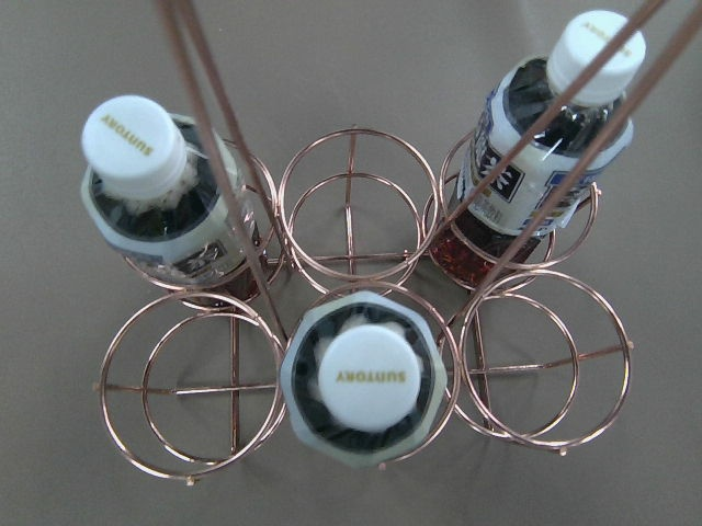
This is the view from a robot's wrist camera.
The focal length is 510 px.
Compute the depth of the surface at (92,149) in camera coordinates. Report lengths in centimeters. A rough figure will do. 16 centimeters
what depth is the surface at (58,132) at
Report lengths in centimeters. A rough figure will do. 40 centimeters
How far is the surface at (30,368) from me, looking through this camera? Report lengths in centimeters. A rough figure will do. 35 centimeters
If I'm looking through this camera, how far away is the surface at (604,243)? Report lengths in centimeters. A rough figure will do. 39 centimeters
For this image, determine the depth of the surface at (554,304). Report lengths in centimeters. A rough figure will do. 38 centimeters
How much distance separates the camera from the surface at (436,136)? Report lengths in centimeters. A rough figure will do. 41 centimeters
